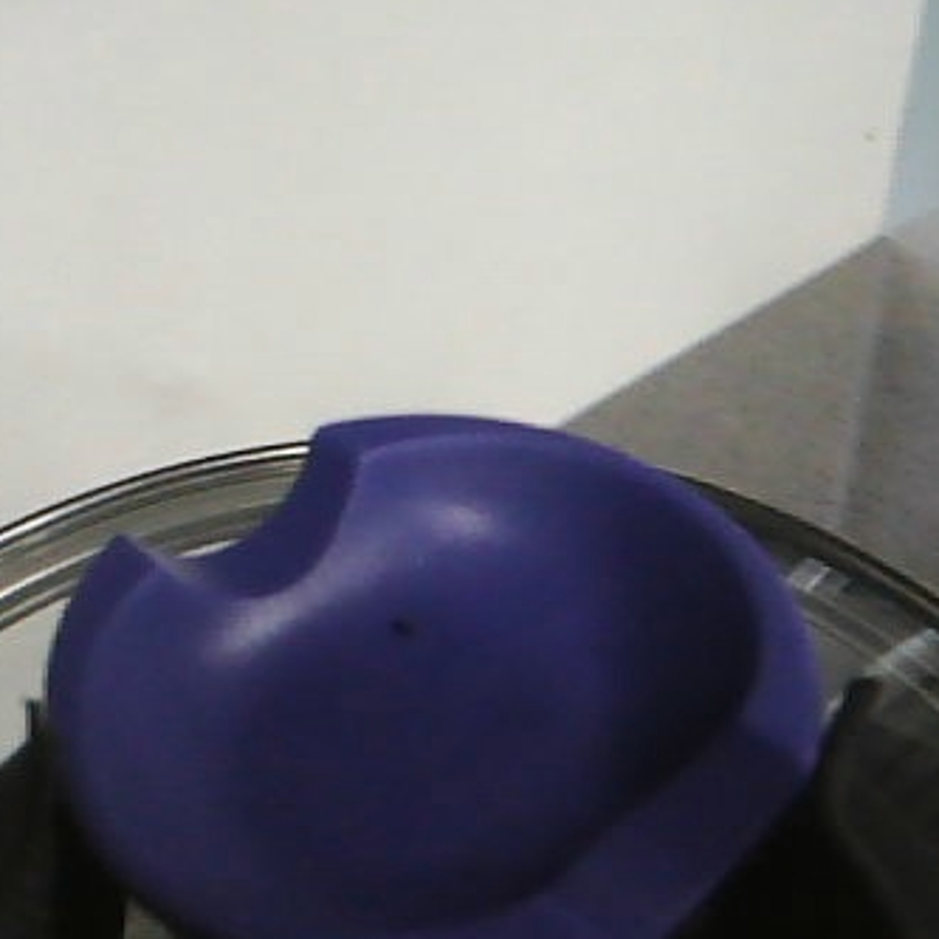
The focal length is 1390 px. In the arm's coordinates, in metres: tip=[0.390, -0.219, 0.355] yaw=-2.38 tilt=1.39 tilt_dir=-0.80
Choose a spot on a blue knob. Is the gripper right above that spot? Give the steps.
Blue knob: at (432, 703)
Where the gripper would land: (428, 804)
Error right in the picture ≈ 0.000 m
Error up in the picture ≈ 0.010 m
Picture right, in the arm's axes = (cos(yaw), sin(yaw)) = (cos(-2.38), sin(-2.38)) = (-0.724, -0.690)
Picture up, in the arm's axes = (-sin(yaw), cos(yaw)) = (0.690, -0.724)
Move = error right * picture right + error up * picture up = 0.000 * (-0.724, -0.690) + 0.010 * (0.690, -0.724) = (0.007, -0.007) m
Target = tip + move = (0.390, -0.219) + (0.007, -0.007) = (0.397, -0.226) m
Distance to move = sqrt(0.007^2 + (-0.007)^2) = 0.010 m
Lined up (within 0.02 m)? 0.010 < 0.02, so yes
